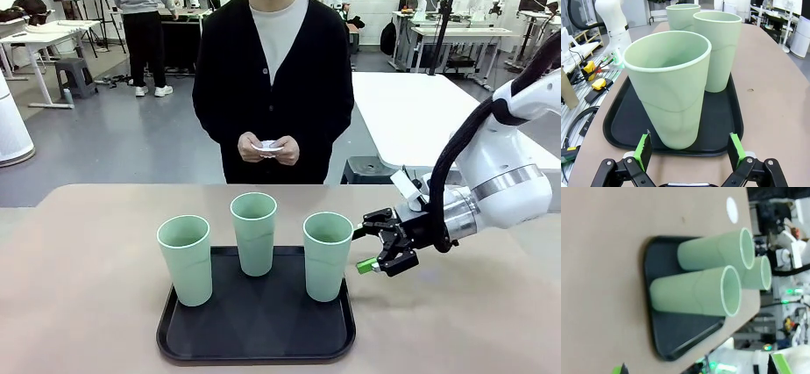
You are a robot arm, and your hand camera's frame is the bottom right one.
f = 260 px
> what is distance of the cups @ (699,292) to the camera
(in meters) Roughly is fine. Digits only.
0.43
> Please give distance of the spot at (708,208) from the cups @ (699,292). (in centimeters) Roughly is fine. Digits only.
44
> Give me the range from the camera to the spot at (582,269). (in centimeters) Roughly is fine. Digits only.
40
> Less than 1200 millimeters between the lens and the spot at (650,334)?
Yes.
